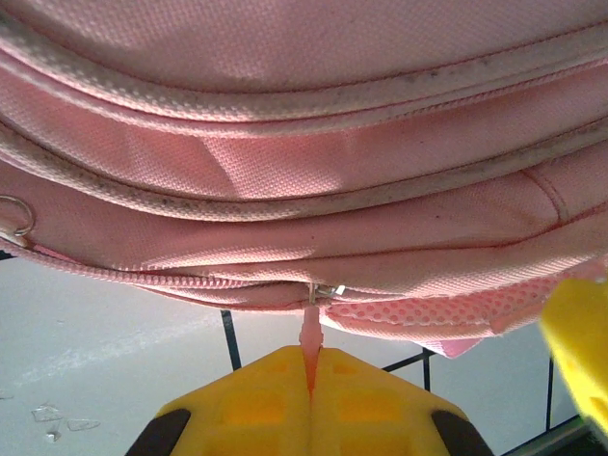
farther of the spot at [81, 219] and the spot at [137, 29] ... the spot at [81, 219]
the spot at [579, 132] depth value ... 10 cm
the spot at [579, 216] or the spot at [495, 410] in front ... the spot at [579, 216]
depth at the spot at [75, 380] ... 14 cm
